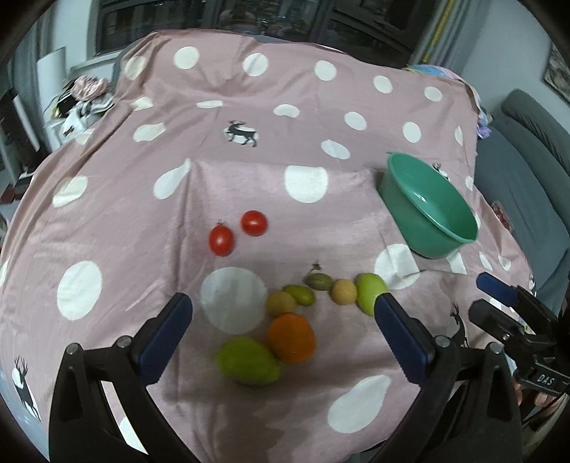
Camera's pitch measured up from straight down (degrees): 40
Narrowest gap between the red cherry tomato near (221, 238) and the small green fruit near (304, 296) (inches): 2.5
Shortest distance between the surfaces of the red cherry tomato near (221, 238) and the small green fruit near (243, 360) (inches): 3.5
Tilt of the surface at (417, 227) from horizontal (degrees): 79
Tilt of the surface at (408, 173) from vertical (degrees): 13
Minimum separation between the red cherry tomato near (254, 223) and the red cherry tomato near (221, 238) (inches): 0.9
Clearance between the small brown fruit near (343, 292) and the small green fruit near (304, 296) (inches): 0.8
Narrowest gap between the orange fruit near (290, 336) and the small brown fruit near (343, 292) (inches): 2.2
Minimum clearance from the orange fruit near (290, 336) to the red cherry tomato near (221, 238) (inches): 3.3
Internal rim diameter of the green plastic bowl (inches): 7.8
